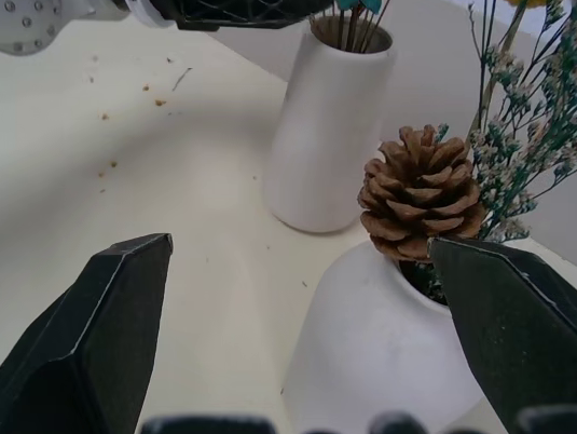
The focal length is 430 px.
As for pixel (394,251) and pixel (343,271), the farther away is pixel (343,271).
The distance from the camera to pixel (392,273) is 15.8cm.
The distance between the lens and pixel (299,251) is 32.0cm.
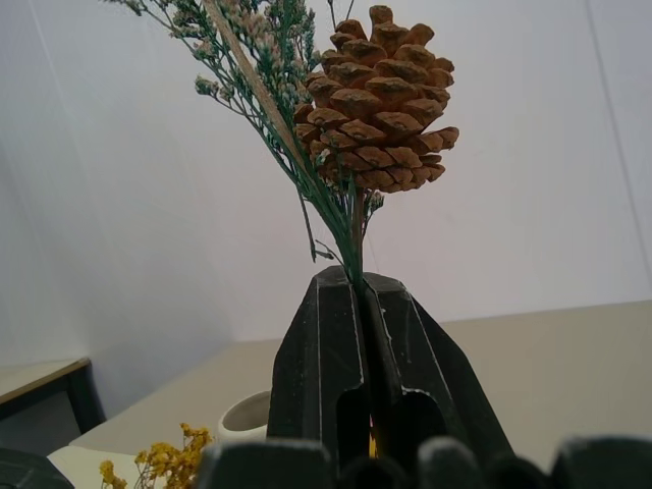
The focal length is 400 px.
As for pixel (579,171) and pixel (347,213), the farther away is pixel (579,171).
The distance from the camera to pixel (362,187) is 9.6cm.
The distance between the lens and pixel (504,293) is 63.6cm.
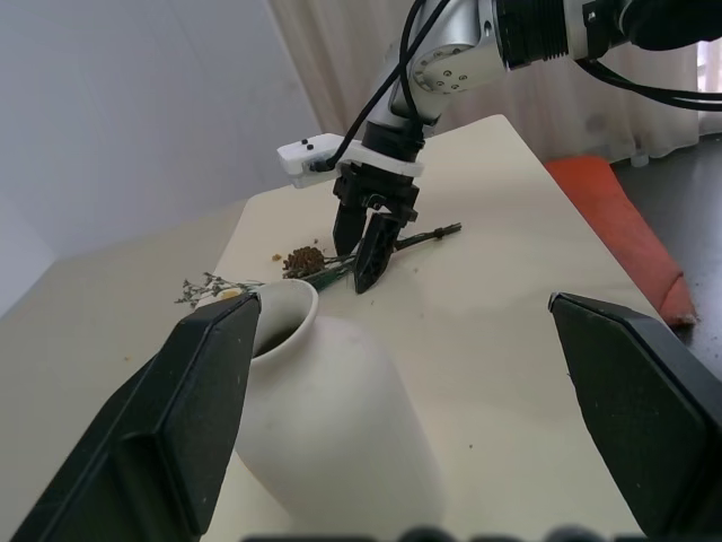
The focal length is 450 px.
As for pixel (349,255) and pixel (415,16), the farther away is pixel (349,255).
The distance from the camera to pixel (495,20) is 28.7cm.
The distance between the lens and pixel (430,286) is 38.6cm.
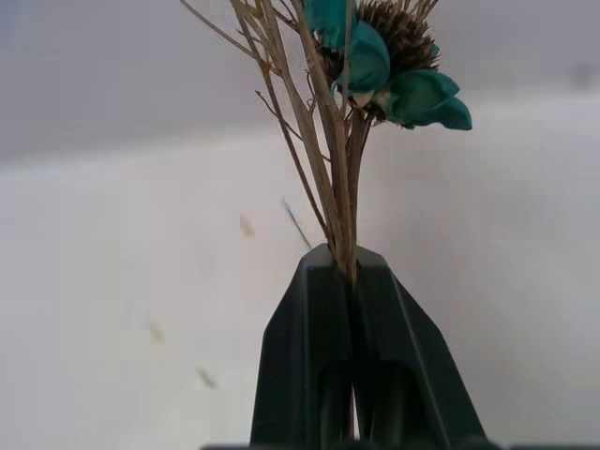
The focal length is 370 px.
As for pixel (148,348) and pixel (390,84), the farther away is pixel (148,348).
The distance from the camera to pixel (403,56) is 9.4cm.
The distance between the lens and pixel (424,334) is 6.7cm.
